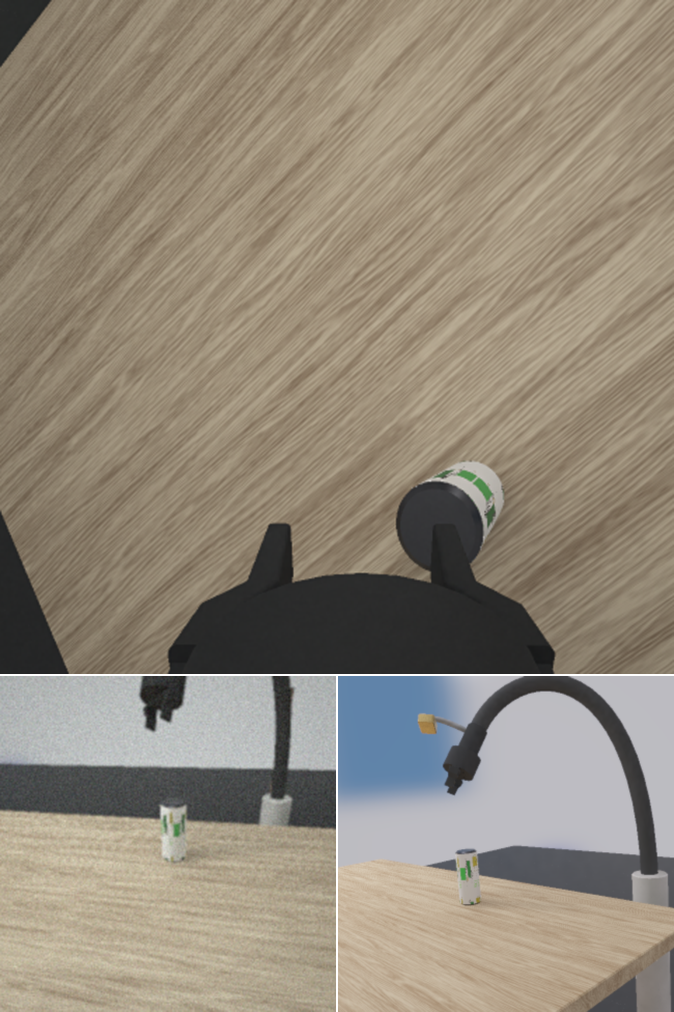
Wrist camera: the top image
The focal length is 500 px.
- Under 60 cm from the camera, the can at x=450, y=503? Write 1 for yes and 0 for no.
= 1
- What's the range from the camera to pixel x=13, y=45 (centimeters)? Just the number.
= 220.5
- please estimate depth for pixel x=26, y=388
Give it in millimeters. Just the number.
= 648
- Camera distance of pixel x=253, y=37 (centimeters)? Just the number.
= 57.6
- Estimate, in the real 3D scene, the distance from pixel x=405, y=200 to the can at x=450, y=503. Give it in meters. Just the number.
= 0.292
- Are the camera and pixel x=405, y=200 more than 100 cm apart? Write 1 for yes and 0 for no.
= 0
